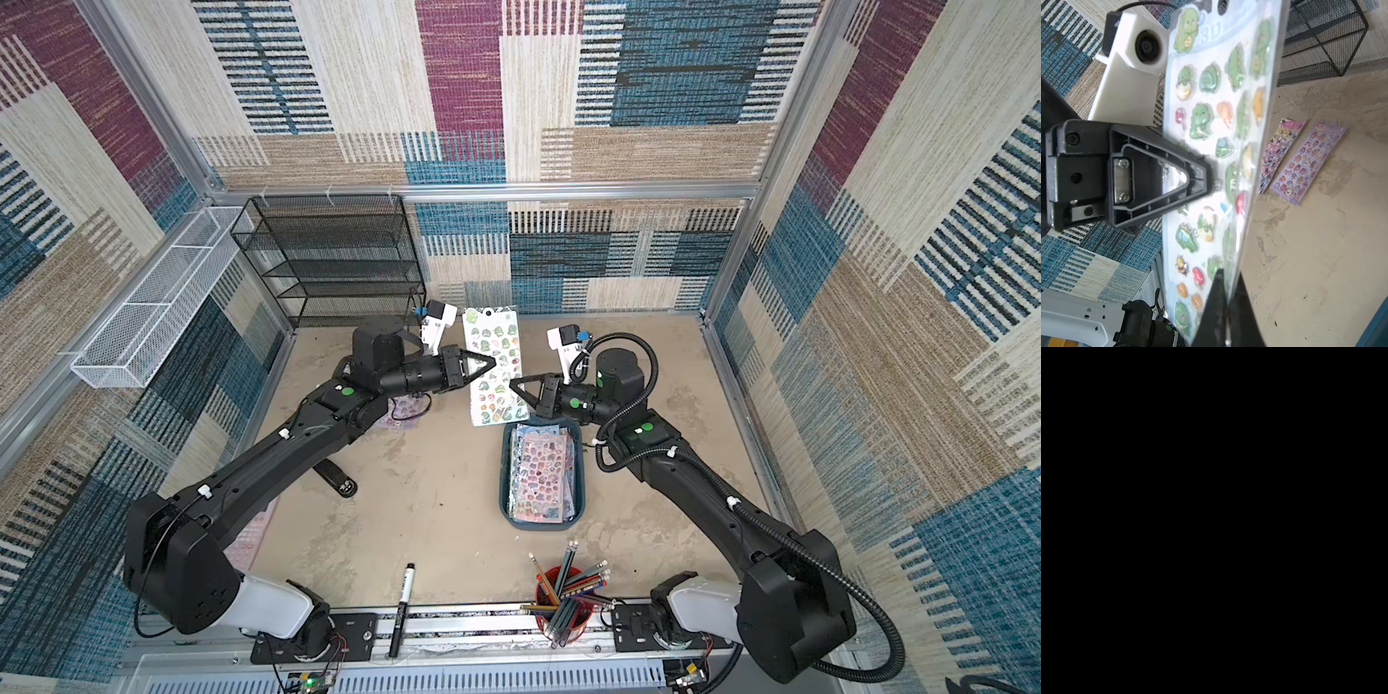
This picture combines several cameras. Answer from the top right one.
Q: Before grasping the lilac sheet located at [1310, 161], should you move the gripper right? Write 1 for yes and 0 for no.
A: 1
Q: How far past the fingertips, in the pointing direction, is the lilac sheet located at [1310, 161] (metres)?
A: 0.366 metres
